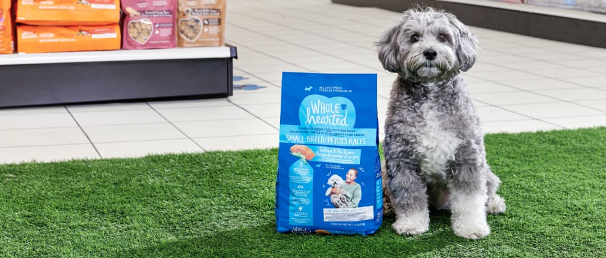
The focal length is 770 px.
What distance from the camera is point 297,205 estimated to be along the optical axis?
8.99 feet

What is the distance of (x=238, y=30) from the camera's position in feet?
31.3

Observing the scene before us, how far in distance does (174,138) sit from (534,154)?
6.29 ft

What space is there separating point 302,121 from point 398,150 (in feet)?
1.17

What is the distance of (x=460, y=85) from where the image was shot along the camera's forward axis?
269 centimetres

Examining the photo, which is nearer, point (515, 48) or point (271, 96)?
point (271, 96)

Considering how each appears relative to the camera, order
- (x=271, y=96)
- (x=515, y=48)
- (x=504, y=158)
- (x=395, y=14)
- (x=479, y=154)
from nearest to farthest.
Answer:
(x=479, y=154) → (x=504, y=158) → (x=271, y=96) → (x=515, y=48) → (x=395, y=14)

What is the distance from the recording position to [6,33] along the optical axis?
4833 mm

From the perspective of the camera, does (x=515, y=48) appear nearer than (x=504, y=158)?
No

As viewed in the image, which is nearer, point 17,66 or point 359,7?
point 17,66

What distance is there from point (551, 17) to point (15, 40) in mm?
5927

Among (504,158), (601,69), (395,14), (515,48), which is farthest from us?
(395,14)

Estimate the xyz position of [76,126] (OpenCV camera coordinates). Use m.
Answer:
(-1.34, -0.02, 4.53)

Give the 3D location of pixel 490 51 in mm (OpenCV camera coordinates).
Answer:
(1875, -773, 7698)

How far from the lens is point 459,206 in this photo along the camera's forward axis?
2.74 metres

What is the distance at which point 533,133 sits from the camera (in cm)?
433

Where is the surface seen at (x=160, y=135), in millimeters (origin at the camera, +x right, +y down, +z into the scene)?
(-806, 38, 4327)

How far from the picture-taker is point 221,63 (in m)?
5.28

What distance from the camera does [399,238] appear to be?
2719 millimetres

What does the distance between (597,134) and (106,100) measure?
3.06m

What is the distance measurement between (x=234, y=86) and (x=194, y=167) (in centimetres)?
227

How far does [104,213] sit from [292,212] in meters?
0.77

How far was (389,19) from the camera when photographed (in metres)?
11.3
